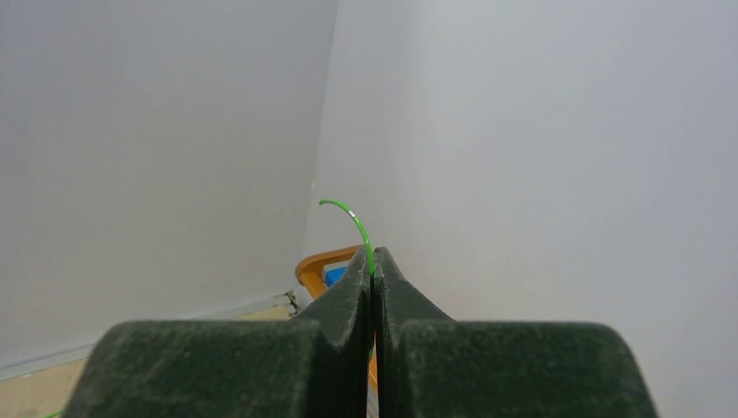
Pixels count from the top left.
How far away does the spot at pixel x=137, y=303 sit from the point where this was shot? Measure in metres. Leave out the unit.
0.655
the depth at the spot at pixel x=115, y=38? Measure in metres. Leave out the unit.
0.450
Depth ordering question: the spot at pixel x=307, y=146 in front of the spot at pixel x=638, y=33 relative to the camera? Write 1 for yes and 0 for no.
0
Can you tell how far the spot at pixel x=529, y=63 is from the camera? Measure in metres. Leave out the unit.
0.330
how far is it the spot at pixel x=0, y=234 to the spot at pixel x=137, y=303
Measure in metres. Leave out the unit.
0.221
